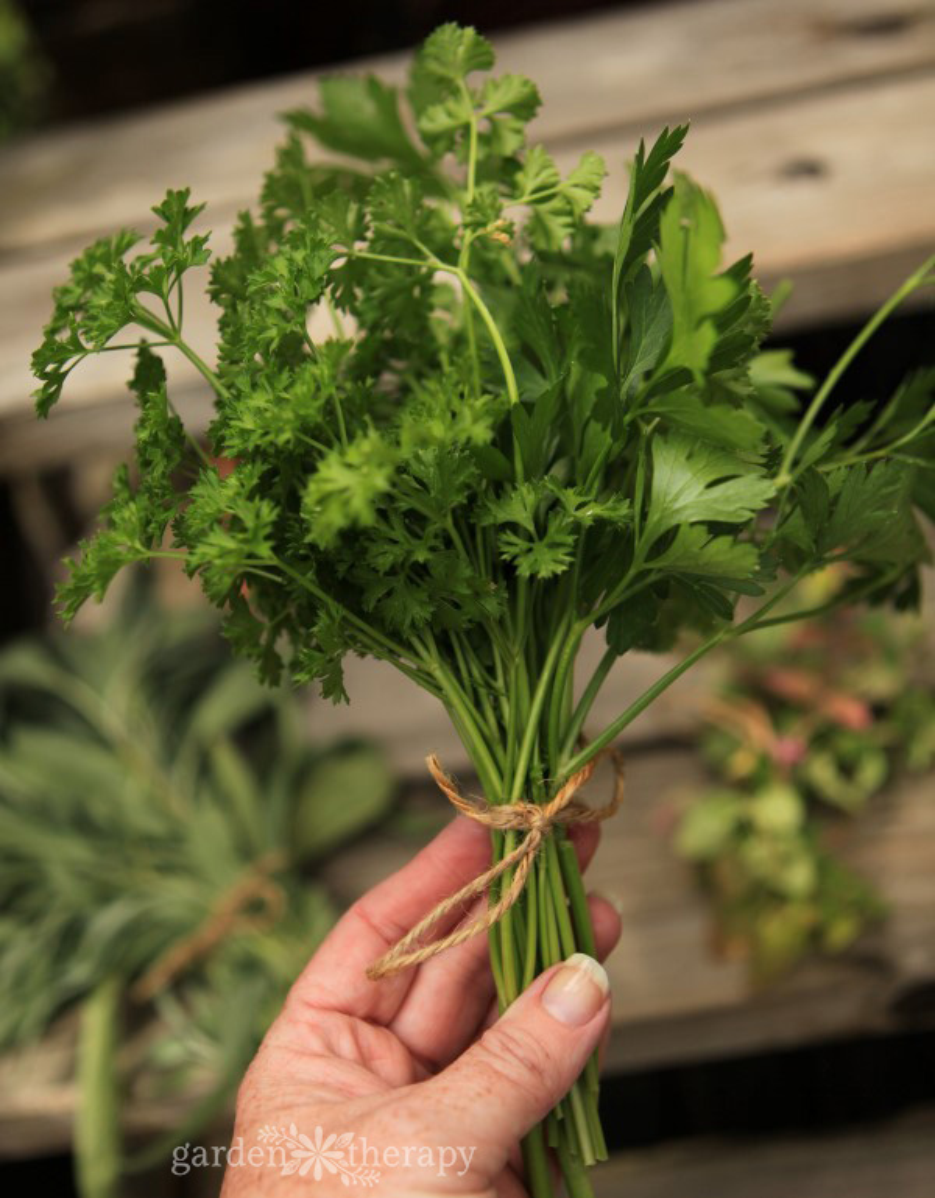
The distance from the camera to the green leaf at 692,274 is 0.31 m.
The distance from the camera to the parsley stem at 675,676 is 0.36 m.
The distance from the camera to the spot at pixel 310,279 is 0.34 m.
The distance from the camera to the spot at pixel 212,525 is 0.34 m.
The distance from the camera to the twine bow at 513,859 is 0.37 m.
